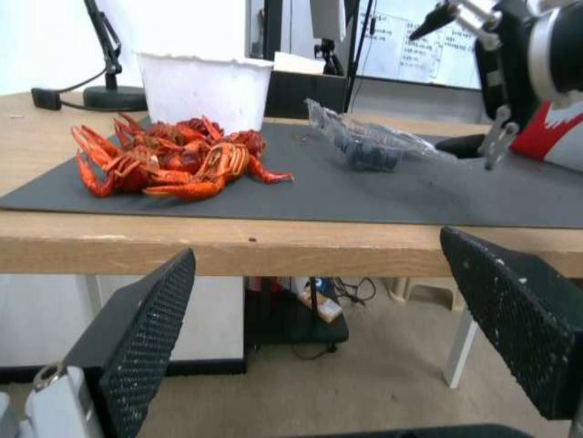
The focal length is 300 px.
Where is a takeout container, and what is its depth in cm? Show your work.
Location: (185, 87)
Endpoints: (145, 89), (266, 97)
Size in the image = √((266 − 145)² + (97 − 89)²) = 121 px
Actual size ≈ 18.6 cm
Depth = focal length × actual size ÷ size in the image = 300 × 18.6 ÷ 121 = 46.1 cm
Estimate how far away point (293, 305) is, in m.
1.32
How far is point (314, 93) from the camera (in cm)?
69.3
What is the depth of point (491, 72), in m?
0.28
